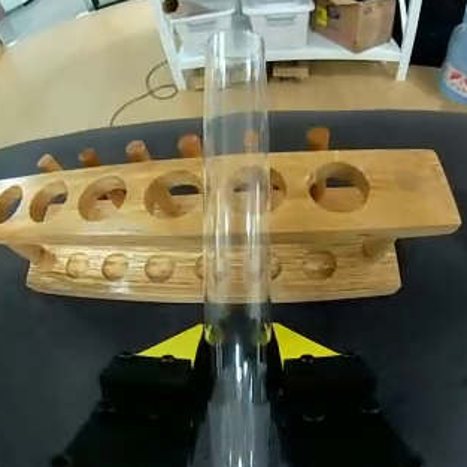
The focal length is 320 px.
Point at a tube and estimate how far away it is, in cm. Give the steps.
Pixel: (234, 75)
Opposite edges: (205, 284), (267, 284)
Span in pixels = 267 - 205 = 62 px
Physical span ~ 1.9 cm
Distance from the camera = focal length * physical span / span in pixels = 320 * 1.9 / 62 = 9.8 cm
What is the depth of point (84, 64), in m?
1.881
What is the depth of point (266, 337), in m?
0.094
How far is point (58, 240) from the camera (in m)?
0.115
